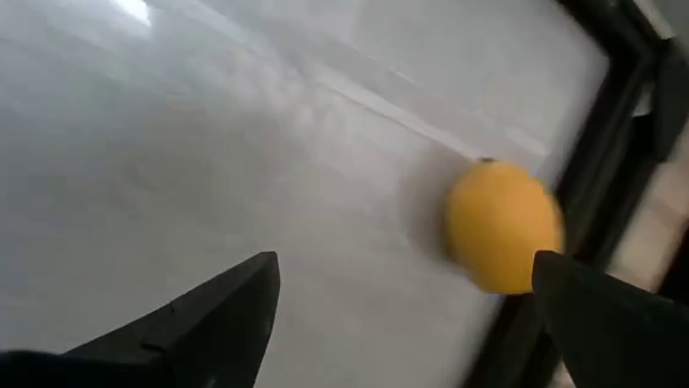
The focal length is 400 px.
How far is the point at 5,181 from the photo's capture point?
144mm

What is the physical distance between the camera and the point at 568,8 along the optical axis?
0.729 ft

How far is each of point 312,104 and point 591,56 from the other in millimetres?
183

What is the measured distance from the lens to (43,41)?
13.9cm

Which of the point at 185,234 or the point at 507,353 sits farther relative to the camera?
the point at 507,353

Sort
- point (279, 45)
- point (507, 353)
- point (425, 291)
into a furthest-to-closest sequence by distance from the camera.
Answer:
point (507, 353) → point (425, 291) → point (279, 45)

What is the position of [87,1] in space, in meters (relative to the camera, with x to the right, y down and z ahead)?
(-0.086, -0.065, 0.141)

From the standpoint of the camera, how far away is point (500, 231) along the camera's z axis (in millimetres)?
189

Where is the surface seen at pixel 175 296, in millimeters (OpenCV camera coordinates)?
(-73, 44, 176)

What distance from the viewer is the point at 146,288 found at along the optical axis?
0.170 metres

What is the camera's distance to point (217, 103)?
0.539 ft

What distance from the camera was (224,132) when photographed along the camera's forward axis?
0.168 meters

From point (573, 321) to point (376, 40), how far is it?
0.473 feet

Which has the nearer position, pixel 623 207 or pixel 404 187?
pixel 404 187

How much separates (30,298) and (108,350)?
0.127 meters

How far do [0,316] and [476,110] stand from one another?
226 millimetres

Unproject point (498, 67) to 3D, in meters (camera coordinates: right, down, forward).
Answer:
(0.084, -0.069, 0.214)

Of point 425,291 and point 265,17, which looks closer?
point 265,17

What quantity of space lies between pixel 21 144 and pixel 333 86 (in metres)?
0.117

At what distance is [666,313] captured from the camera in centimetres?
6.6

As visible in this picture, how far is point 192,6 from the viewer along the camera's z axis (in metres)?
0.153

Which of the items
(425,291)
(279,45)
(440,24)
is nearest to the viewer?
(279,45)
